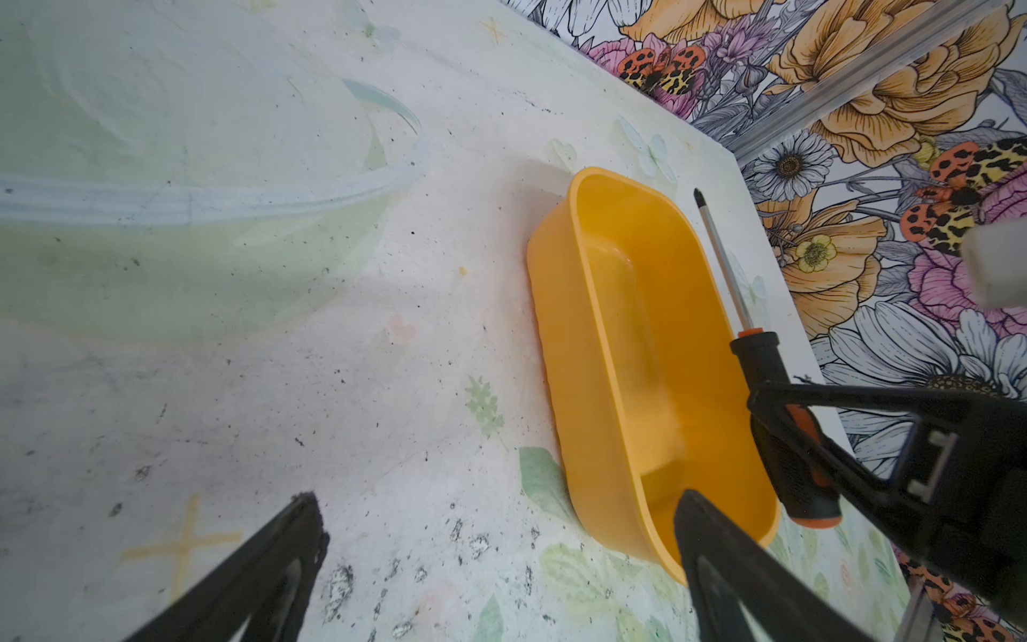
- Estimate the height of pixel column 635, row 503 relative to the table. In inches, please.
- Around 2.6 in
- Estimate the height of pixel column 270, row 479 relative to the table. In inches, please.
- Around 0.0 in
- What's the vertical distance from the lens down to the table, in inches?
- Around 7.7 in
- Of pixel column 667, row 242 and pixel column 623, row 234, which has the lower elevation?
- Pixel column 623, row 234
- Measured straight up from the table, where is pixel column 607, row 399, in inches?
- Around 2.4 in
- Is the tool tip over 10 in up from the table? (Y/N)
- N
